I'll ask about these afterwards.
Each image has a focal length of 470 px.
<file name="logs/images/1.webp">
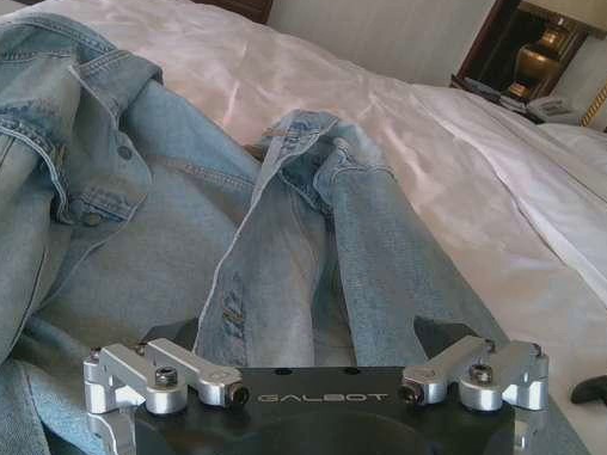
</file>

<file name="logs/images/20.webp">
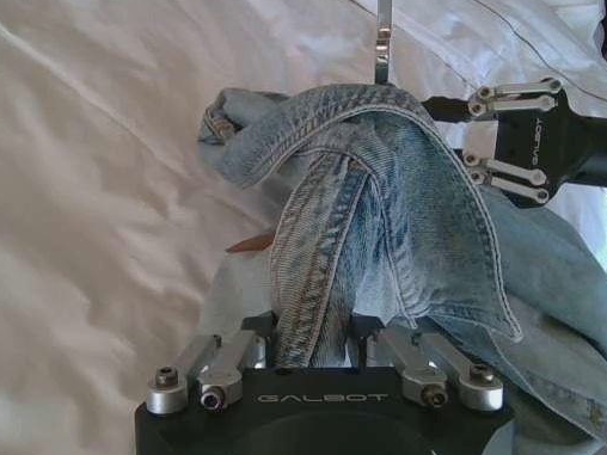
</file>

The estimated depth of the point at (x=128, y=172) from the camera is 0.461 m.
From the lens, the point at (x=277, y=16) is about 0.741 m away.
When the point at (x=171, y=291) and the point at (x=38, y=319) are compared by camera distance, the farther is the point at (x=171, y=291).
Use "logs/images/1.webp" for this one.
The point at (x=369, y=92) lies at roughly 1.389 m from the camera.
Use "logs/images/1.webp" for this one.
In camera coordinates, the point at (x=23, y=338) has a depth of 0.302 m.
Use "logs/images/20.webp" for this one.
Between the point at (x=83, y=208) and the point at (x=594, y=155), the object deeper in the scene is the point at (x=83, y=208).
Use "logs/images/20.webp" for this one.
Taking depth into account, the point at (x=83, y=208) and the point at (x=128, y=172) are 0.061 m apart.
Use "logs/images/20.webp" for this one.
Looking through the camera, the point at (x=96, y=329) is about 0.370 m away.
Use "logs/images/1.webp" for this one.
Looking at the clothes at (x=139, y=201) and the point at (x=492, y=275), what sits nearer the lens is the clothes at (x=139, y=201).
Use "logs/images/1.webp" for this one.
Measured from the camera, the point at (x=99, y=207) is 0.448 m away.
